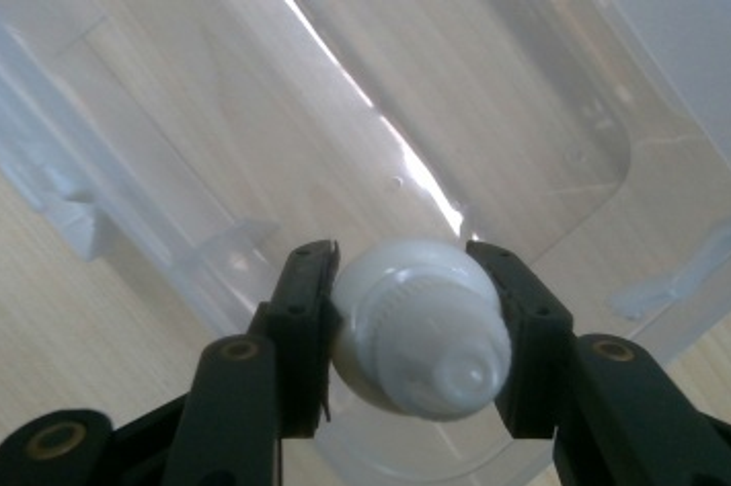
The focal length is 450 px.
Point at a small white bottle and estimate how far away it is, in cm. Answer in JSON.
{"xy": [419, 331], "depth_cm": 7.1}
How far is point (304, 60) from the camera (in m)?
0.21
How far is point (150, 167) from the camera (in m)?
0.20
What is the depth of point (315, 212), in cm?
21.1
